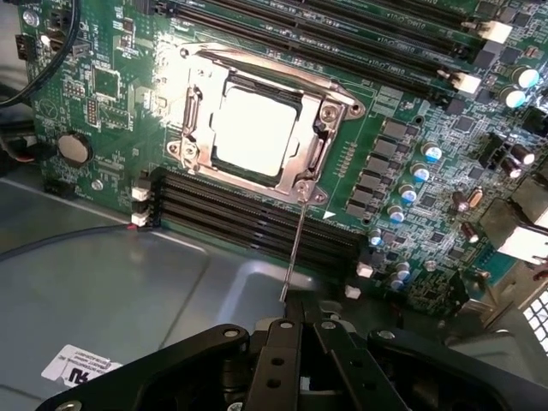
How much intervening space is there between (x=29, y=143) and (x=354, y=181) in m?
0.22

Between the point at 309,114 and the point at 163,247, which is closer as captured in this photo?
the point at 309,114

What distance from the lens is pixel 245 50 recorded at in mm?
169

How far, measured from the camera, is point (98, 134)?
21.4cm

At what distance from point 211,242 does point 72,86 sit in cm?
13.0

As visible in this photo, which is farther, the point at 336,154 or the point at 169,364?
the point at 336,154

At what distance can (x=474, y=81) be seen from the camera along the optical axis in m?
0.14

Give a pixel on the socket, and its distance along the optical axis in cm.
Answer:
[192,110], 18.7 cm

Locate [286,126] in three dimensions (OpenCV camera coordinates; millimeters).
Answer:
(7, -44, 179)

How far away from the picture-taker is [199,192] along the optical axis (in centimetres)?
21.8

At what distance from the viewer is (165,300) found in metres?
0.20

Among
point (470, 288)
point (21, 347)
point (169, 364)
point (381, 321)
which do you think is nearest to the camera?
point (169, 364)

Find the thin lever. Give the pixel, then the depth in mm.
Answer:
[296,241], 223 mm

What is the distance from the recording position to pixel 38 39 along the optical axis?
7.43 inches

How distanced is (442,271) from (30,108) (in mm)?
299

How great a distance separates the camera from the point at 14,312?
0.547 feet

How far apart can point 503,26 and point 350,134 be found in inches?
3.04

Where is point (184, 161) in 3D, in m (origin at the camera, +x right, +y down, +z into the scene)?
(-0.056, -0.030, 0.211)

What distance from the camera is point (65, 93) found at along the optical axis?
20.3 centimetres

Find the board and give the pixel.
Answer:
[110,86]
